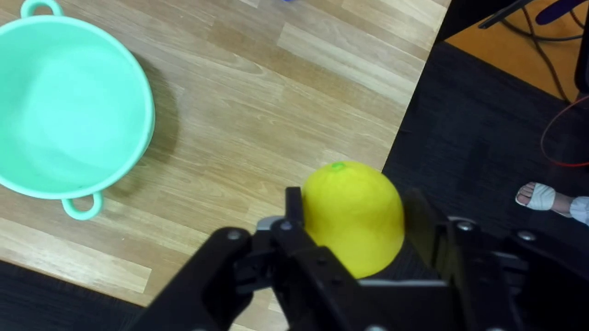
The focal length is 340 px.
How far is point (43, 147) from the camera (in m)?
0.331
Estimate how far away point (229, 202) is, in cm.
36.2
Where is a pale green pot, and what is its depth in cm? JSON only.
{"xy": [75, 106], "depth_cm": 33.5}
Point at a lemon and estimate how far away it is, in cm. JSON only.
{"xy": [351, 225], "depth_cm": 15.6}
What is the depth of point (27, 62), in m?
0.312
